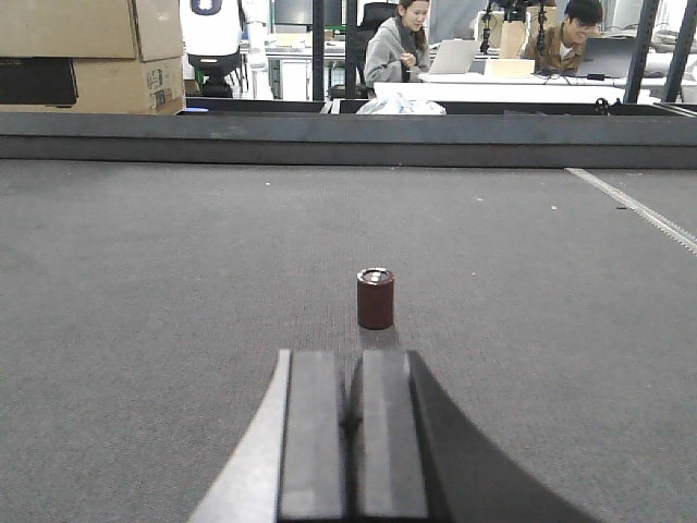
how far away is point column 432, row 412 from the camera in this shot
9.1 centimeters

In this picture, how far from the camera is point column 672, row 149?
89.5 centimeters

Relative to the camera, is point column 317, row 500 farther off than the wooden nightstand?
I don't see any wooden nightstand in this image.

